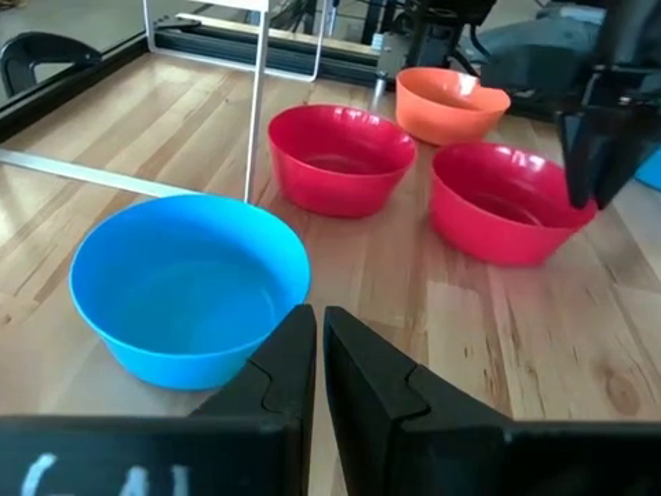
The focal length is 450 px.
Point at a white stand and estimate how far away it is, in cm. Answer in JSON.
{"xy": [36, 163], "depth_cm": 35.3}
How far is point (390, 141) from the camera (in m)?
0.38
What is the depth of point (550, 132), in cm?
52.3
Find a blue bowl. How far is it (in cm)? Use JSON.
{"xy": [189, 280], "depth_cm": 27.2}
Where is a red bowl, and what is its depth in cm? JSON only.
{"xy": [342, 150], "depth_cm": 40.6}
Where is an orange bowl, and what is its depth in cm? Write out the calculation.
Position in the image: (449, 109)
Edges: (397, 106), (508, 106)
Apparent span = 508 - 397 = 111 px
Actual span ≈ 11.0 cm
Distance = focal length × actual span / apparent span = 450 × 11.0 / 111 = 44.6 cm
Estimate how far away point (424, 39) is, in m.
0.52
